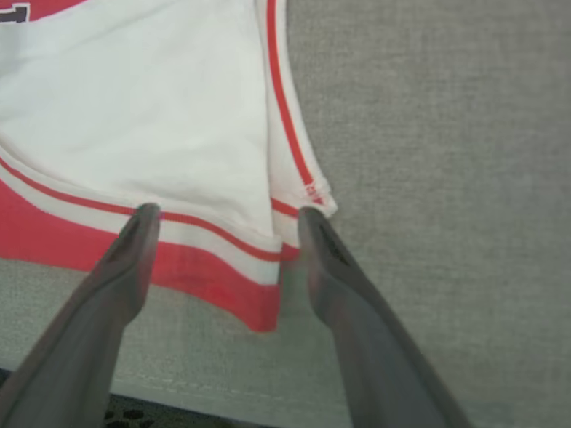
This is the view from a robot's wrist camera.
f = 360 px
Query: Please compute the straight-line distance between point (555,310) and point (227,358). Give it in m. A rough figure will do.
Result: 0.12 metres
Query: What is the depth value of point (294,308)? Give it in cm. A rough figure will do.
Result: 14 centimetres
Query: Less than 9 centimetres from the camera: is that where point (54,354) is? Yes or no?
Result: yes
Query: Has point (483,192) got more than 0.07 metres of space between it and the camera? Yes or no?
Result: yes
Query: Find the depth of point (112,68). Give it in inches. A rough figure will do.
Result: 6 inches
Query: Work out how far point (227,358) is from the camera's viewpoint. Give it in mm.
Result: 144 millimetres
